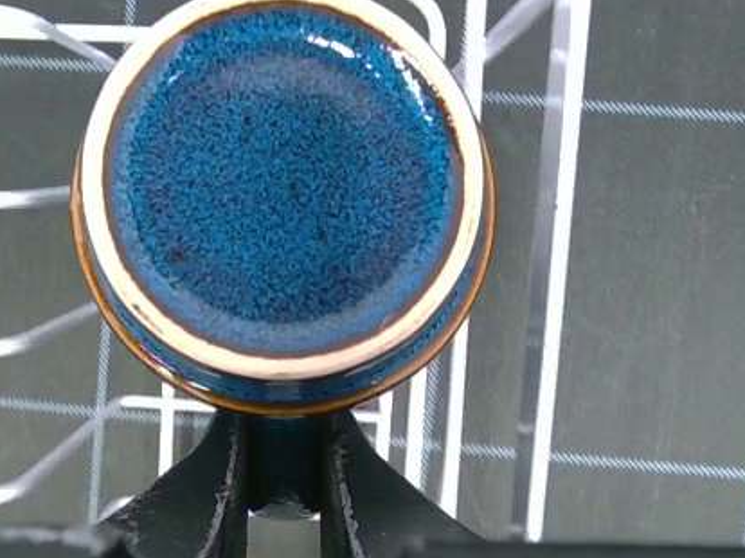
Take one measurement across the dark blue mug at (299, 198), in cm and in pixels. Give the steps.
True size ≈ 6.2 cm
Edge pixels: (72, 198), (493, 198)
Apparent size = 493 - 72 = 421 px
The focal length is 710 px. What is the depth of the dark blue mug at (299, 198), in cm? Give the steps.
Distance from the camera = focal length × true size / apparent size = 710 × 6.2 / 421 = 10.5 cm
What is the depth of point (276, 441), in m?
0.121
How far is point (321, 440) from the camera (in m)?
0.124
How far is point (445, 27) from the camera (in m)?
0.214
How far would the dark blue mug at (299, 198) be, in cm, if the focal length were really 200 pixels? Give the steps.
Distance from the camera = focal length × true size / apparent size = 200 × 6.2 / 421 = 2.9 cm
